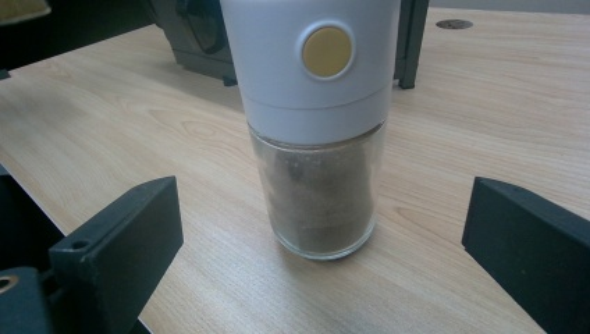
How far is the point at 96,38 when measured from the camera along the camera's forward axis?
0.639m

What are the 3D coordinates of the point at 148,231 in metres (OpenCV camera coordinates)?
(-0.036, 0.016, 0.074)

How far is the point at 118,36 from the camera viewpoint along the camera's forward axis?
0.572m

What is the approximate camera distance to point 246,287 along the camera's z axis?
154 mm

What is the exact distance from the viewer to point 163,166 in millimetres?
241

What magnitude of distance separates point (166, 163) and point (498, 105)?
28.4 centimetres

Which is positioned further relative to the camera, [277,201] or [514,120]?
[514,120]

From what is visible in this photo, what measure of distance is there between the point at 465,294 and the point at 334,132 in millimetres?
103

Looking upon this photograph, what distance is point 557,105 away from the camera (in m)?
0.250

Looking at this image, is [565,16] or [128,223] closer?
[128,223]

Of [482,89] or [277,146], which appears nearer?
[277,146]

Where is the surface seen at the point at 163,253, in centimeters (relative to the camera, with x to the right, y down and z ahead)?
(-3.6, 2.4, 8.2)

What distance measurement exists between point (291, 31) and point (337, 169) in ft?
0.177

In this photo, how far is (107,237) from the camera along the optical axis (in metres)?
0.061

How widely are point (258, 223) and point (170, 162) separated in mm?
104

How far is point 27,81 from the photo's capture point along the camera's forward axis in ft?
1.405

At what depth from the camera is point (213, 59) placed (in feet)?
1.110
